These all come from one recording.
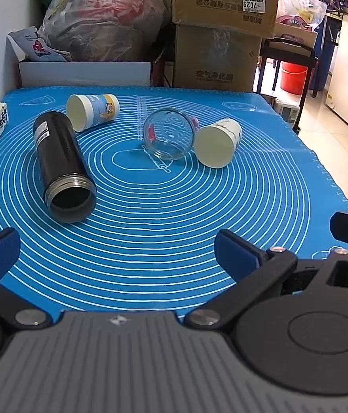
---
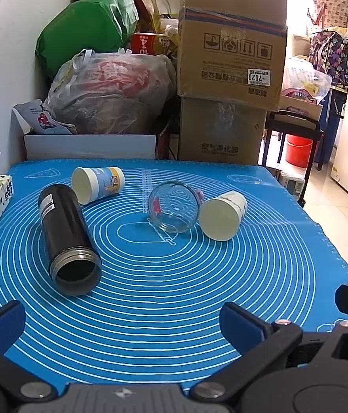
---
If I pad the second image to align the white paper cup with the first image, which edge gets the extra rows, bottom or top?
Bottom.
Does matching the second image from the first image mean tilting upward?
Yes.
